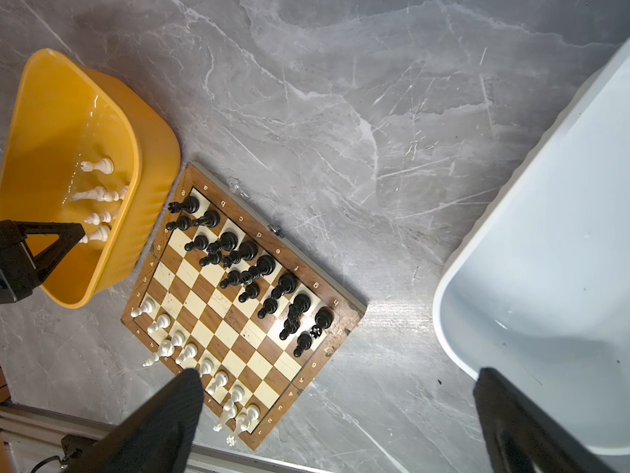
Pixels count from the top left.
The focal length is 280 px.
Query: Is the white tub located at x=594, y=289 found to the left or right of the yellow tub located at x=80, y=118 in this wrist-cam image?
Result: right
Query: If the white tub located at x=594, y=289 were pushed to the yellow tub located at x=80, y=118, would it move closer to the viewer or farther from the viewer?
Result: farther
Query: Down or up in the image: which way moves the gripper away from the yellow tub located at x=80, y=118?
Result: down
